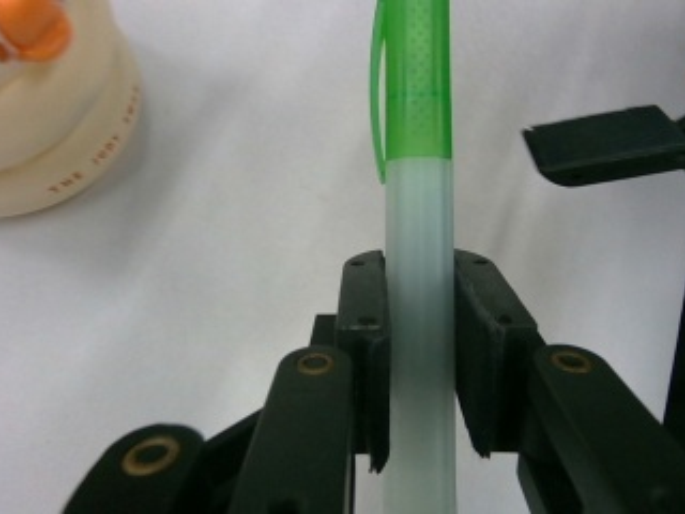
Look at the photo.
By my estimate, the green cap at x=416, y=97 is 3.6 inches from the camera.
The distance from the green cap at x=416, y=97 to pixel x=108, y=384 is 6.2 inches.
The distance of pixel x=544, y=264 from pixel x=493, y=350 is about 6.4 inches.
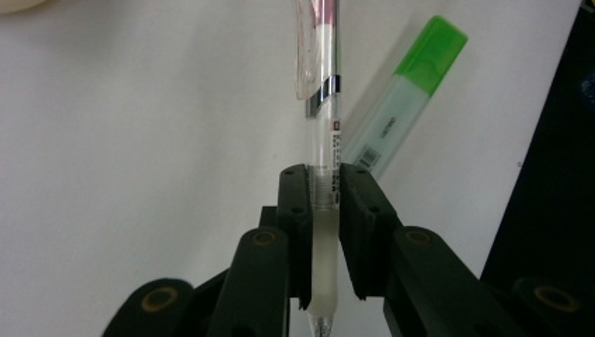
By my estimate, the translucent barrel at x=323, y=184 is 3.5 inches from the camera.
The distance from the translucent barrel at x=323, y=184 to pixel x=388, y=100 is 3.6 inches.
The distance of pixel x=169, y=149 from pixel x=388, y=58 is about 5.2 inches.
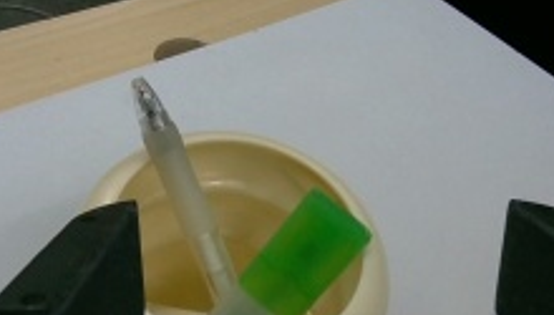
By my estimate, the green-capped marker at x=298, y=265 is 6.7 inches from the camera.
The distance from pixel x=44, y=91 to the green-capped marker at x=298, y=265 is 10.2 inches.
The distance of pixel x=61, y=167 from pixel x=162, y=6 is about 8.1 inches.
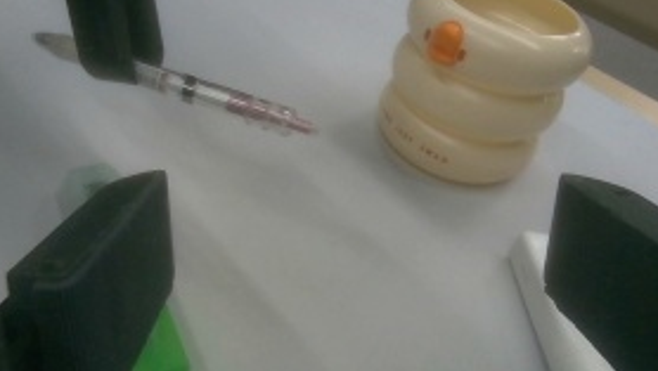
By my estimate, the eraser at x=559, y=339 is 8.8 inches from the camera.
The distance from the eraser at x=559, y=339 to pixel x=431, y=102 is 5.2 inches.
The distance of pixel x=443, y=3 from pixel x=308, y=142 is about 4.4 inches.
